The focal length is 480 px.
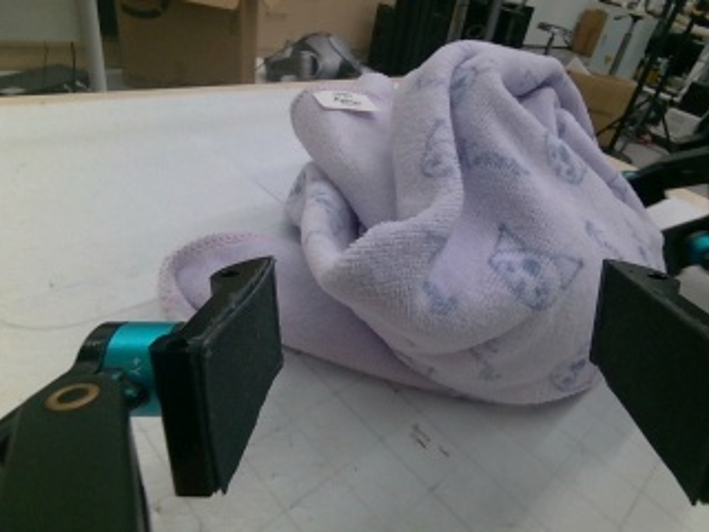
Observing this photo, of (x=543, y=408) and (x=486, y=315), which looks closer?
(x=486, y=315)

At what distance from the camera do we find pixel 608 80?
2434 millimetres

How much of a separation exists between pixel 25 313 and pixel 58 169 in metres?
0.12

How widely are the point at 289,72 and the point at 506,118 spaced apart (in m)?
2.48

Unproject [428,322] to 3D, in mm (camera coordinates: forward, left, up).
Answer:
(132, -21, -16)

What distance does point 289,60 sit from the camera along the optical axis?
2.40 meters

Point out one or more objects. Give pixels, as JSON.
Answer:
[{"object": "towel", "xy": [475, 222]}]

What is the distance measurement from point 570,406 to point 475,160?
0.11 meters

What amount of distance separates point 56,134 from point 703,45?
3946 mm

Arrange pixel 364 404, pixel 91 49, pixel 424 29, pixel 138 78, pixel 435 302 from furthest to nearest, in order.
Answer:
pixel 424 29 → pixel 138 78 → pixel 91 49 → pixel 364 404 → pixel 435 302

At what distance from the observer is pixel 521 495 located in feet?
0.50

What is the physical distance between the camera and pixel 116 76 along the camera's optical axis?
2172 millimetres

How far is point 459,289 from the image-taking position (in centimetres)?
13.5

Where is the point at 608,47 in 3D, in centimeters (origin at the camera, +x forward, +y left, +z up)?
(339.6, -187.4, 161.3)

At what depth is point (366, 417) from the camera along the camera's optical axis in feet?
0.56

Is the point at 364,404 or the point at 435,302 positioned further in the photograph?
the point at 364,404

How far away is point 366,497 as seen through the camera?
0.15 metres

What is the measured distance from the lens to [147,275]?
215 millimetres
